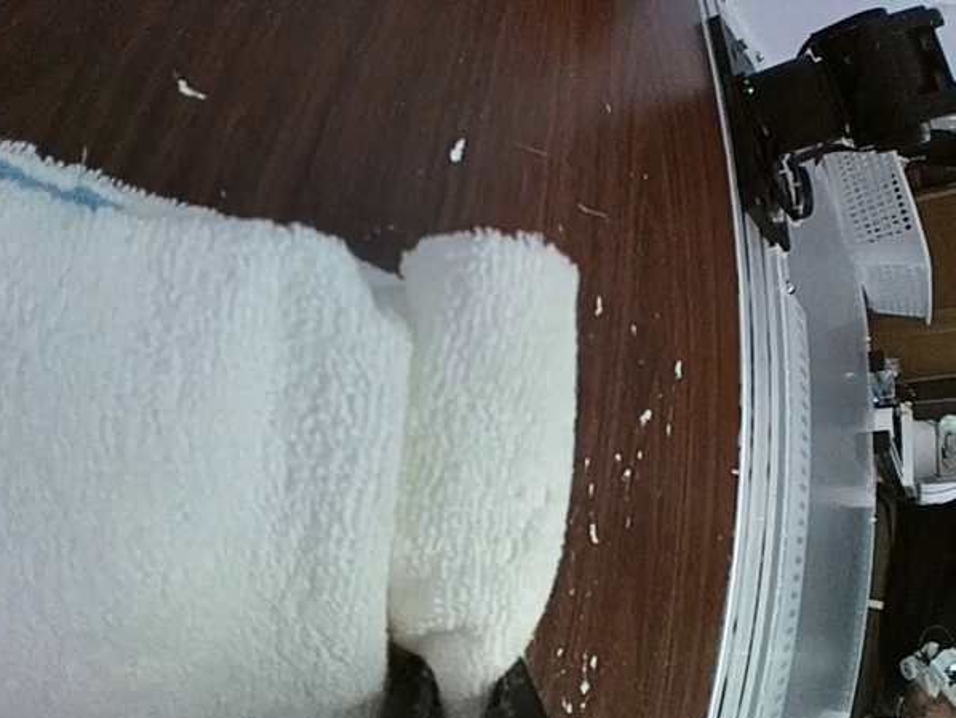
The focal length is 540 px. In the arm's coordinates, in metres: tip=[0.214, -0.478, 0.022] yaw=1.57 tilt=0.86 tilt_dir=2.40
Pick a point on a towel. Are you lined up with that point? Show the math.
Towel: pixel (240, 456)
Spot straight below the gripper: (414, 658)
Gap right in the picture ~ -0.044 m
Gap up in the picture ~ 0.040 m
Picture right, in the arm's axes = (cos(yaw), sin(yaw)) = (cos(1.57), sin(1.57)) = (0.001, 1.000)
Picture up, in the arm's axes = (-sin(yaw), cos(yaw)) = (-1.000, 0.001)
Move = gap right * picture right + gap up * picture up = -0.044 * (0.001, 1.000) + 0.040 * (-1.000, 0.001) = (-0.040, -0.044) m
Goal = tip + move = (0.214, -0.478) + (-0.040, -0.044) = (0.174, -0.522) m
Length of the move = sqrt((-0.040)**2 + (-0.044)**2) = 0.059 m
Lined up (within 0.02 m)? 0.059 >= 0.02, so no
